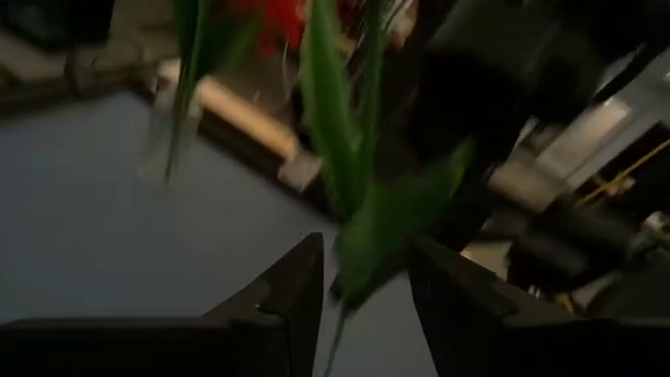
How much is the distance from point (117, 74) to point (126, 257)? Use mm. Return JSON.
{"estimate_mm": 350}

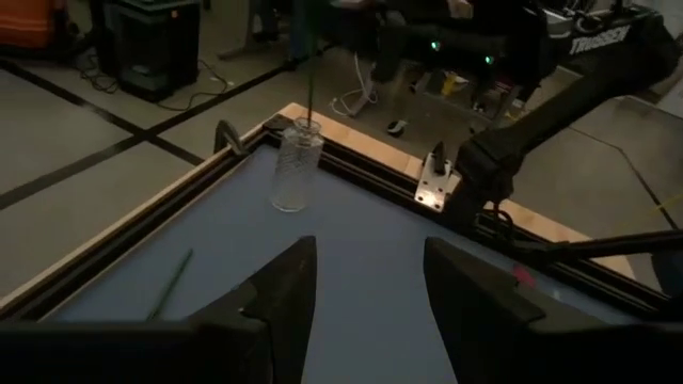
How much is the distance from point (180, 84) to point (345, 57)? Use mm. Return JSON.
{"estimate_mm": 1944}

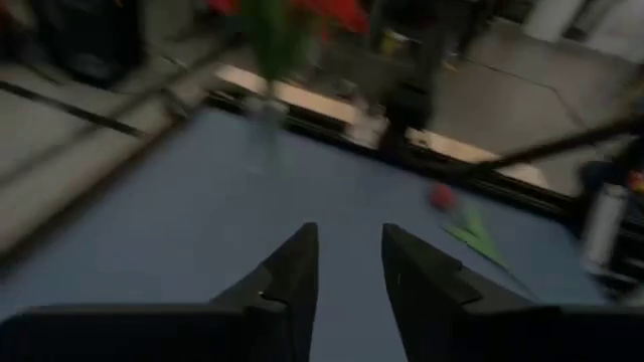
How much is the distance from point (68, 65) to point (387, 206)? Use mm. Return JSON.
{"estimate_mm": 2445}

